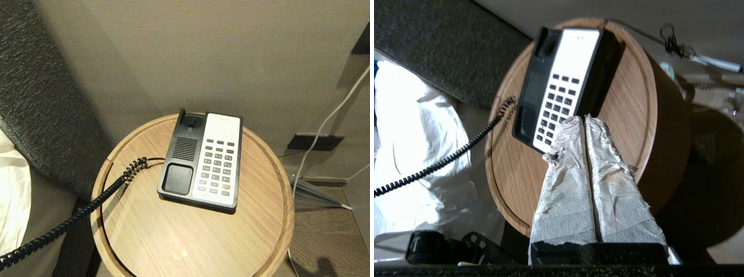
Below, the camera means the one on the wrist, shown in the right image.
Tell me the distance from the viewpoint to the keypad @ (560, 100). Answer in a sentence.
I'd estimate 15.3 in.
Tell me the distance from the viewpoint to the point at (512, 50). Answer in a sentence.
I'd estimate 30.3 in.
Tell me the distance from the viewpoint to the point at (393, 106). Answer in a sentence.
I'd estimate 28.5 in.
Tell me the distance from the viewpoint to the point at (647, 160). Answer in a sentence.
I'd estimate 12.4 in.
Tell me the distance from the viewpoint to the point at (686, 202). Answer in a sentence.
I'd estimate 31.9 in.
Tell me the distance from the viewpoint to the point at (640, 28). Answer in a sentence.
I'd estimate 23.7 in.
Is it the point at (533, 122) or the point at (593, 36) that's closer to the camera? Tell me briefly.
The point at (593, 36), by the look of it.
